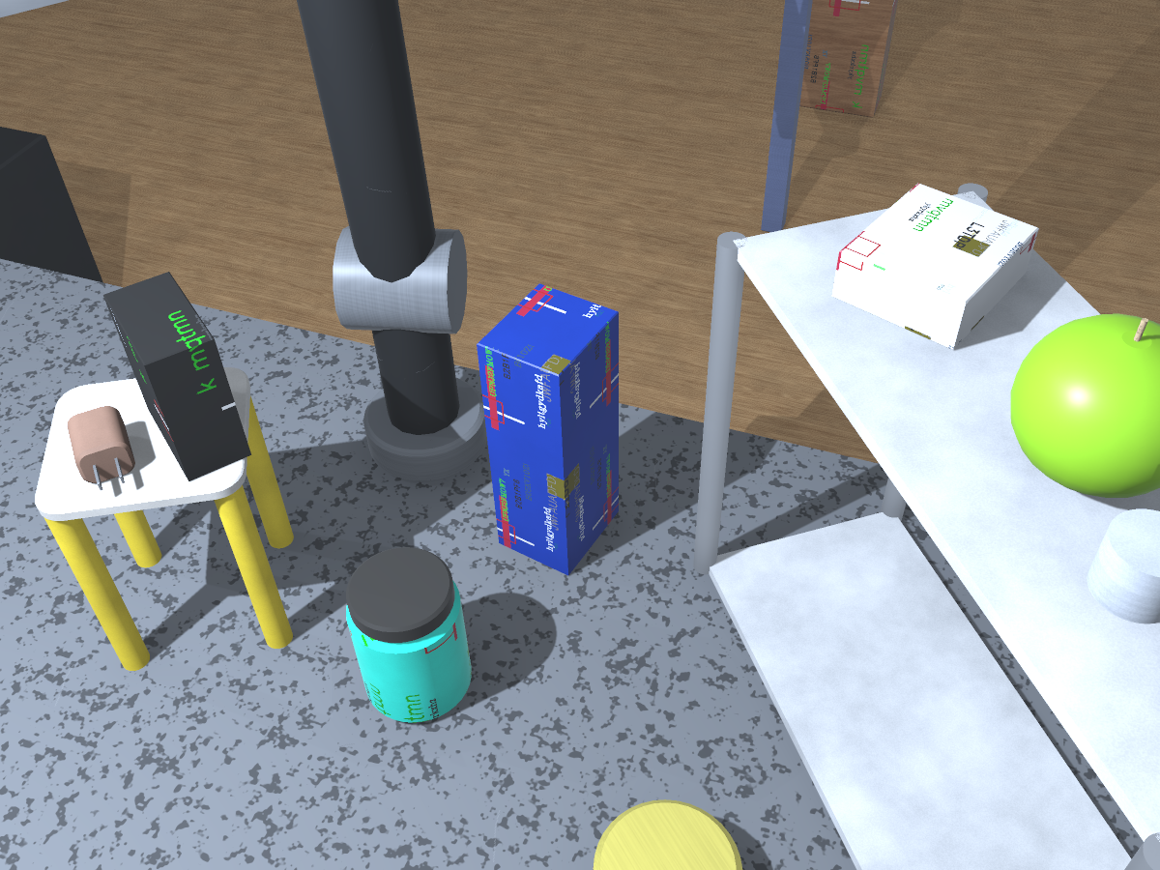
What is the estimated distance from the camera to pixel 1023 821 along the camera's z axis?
68.9cm

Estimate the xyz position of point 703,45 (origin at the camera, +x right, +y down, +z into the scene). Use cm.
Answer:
(31.2, -98.6, 288.5)

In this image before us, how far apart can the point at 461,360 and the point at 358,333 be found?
0.212 metres

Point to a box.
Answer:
(934, 264)

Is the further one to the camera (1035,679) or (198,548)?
(198,548)

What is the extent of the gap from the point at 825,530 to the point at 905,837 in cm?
24.3

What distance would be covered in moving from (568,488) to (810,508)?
213mm

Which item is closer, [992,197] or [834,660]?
[834,660]

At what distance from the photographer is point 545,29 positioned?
297.2 cm

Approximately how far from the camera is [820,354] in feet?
1.871

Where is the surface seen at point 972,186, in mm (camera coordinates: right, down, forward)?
(233, -148, 676)

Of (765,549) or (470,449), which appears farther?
(470,449)

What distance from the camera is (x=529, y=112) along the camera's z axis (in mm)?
2663

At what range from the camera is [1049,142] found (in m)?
2.515

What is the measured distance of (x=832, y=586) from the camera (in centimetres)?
81.8

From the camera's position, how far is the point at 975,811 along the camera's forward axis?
2.276 ft

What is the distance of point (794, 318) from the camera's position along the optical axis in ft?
1.939

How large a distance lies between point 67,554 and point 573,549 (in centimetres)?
33.7
